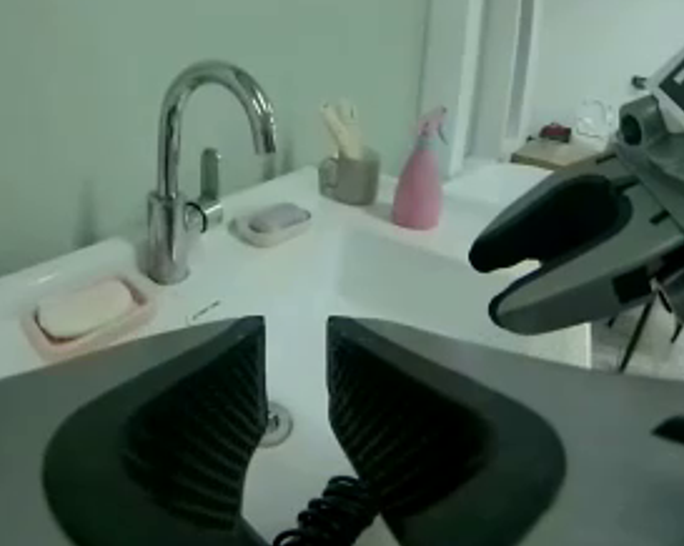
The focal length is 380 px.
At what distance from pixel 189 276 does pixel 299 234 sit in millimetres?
179

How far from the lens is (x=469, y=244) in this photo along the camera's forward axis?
61.9 cm

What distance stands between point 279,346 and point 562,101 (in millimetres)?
4138

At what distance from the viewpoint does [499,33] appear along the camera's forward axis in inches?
77.80

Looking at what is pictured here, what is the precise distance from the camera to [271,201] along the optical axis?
606 millimetres

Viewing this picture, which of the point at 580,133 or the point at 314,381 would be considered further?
the point at 580,133

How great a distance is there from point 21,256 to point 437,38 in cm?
150.0

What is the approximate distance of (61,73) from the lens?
373mm

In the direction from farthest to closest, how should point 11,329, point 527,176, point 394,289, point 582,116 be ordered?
point 582,116 > point 527,176 > point 394,289 > point 11,329

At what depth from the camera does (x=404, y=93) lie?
128.7cm

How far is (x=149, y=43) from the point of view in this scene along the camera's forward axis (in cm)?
45.6

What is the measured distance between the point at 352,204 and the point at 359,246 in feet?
0.366

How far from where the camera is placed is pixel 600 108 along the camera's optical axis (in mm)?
3205

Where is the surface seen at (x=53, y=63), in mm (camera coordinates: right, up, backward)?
(-380, 247, -358)

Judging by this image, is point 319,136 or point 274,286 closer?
point 274,286

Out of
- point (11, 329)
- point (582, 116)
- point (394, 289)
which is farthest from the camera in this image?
point (582, 116)

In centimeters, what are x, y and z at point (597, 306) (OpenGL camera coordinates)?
(11.7, -2.2, -17.0)

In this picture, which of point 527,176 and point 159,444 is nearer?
point 159,444

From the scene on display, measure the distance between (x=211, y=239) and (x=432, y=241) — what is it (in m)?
0.344

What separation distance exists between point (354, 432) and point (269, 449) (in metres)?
0.383

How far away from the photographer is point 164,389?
75mm

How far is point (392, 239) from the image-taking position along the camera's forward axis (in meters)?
0.624

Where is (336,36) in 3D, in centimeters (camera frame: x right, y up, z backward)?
(-0.1, 59.4, -83.7)
